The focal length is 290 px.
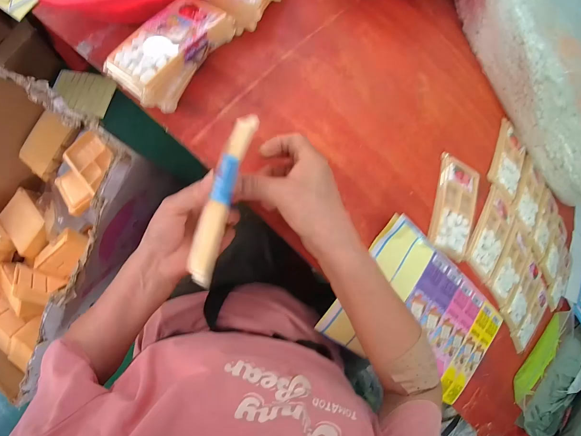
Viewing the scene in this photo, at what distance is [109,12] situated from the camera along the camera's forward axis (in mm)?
261

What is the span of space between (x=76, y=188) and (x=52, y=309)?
231 mm

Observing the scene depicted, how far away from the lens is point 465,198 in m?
0.380

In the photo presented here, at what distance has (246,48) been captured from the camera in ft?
1.096

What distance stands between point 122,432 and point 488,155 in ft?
1.866

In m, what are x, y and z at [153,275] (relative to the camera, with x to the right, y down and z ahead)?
(-0.131, 0.057, 0.259)

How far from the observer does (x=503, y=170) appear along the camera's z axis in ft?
1.305

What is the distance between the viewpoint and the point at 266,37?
1.113 feet

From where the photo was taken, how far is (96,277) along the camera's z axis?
0.337m

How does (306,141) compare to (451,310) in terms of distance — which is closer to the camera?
(306,141)

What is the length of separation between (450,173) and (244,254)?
1.041 feet

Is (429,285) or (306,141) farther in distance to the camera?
(429,285)

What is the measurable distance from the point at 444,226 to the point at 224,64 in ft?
1.185

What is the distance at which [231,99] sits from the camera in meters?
0.331

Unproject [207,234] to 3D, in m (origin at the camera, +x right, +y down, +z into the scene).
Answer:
(-0.062, 0.013, 0.215)

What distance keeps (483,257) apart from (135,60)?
53.2 centimetres

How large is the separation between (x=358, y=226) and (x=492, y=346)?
14.54 inches

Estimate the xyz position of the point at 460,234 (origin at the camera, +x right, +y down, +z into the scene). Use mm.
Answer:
(251, 23, 373)

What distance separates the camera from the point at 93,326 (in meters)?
0.236

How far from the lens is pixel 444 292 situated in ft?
1.230
